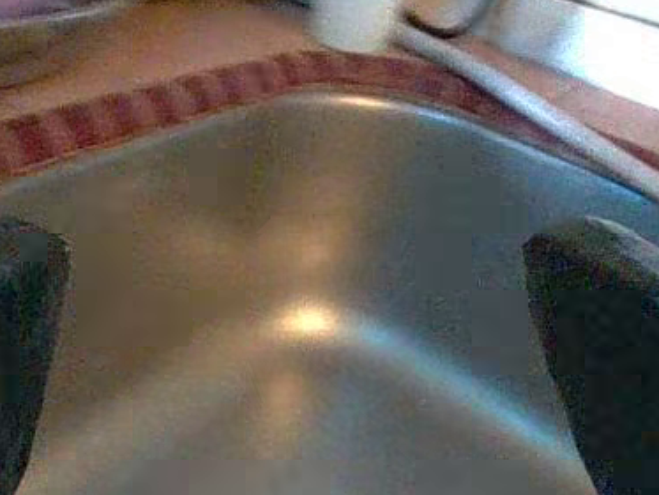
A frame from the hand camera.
How much distance lies between point <52, 163> and point <184, 156>, point to point, in mm? Roughly is fine. Tell me briefly.
Answer: approx 63mm
Nearer to camera: point <370, 411>, or point <124, 395>? Tell me briefly.
Answer: Pretty sure it's point <124, 395>.
What is the direct line distance between point <124, 395> and point <619, 204>, in mm? Roughly is fine. Tell me briefly.
Answer: Around 220mm.
Tell me how far into the scene point <195, 190> sits, measured from the camera. I need it in mm. Roughly is fine. Tell me briefly.
Answer: It's roughly 290mm from the lens.
